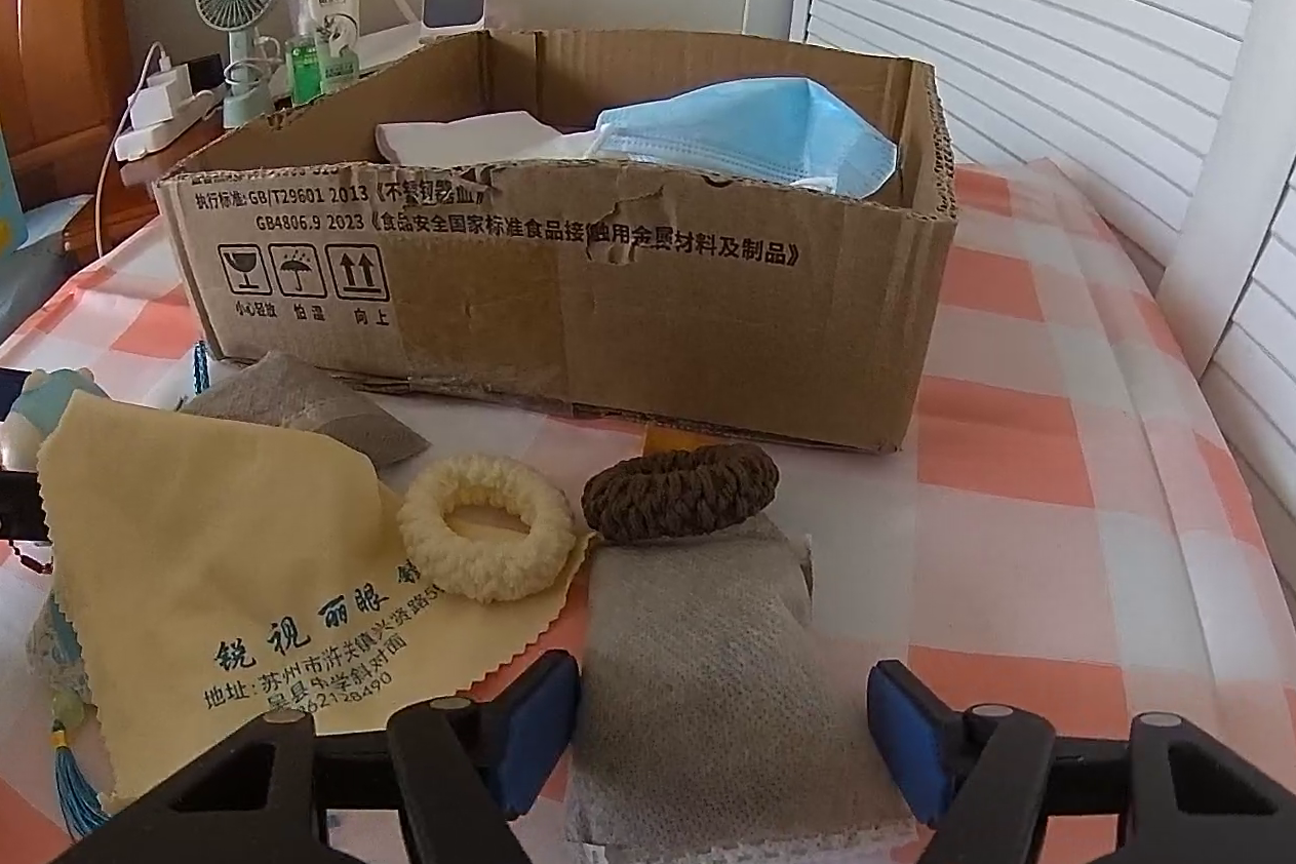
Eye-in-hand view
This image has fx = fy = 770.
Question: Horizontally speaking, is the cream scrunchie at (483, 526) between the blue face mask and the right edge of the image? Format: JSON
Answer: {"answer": "no"}

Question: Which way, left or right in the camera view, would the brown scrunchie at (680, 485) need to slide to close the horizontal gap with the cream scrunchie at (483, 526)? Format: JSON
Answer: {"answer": "left"}

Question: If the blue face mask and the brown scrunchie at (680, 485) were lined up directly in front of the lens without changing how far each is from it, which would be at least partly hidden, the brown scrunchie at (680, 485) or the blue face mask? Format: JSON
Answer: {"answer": "the blue face mask"}

